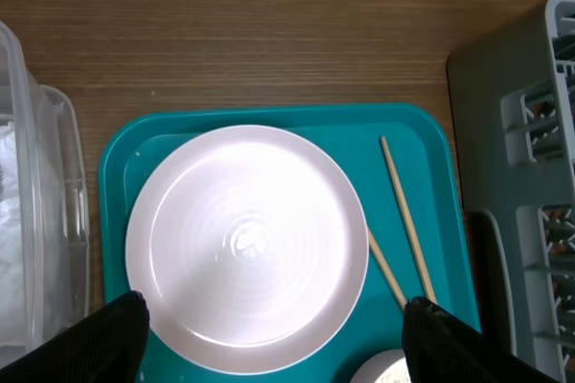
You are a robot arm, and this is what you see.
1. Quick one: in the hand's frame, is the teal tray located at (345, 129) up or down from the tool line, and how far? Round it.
Move 3 cm down.
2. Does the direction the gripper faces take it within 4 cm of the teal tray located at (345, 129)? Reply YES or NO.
NO
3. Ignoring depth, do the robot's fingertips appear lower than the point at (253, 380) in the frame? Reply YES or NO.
NO.
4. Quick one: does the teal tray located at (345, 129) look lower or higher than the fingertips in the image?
The teal tray located at (345, 129) is higher in the image.
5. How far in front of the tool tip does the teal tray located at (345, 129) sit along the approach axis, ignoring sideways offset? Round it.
That'd be 25 cm.
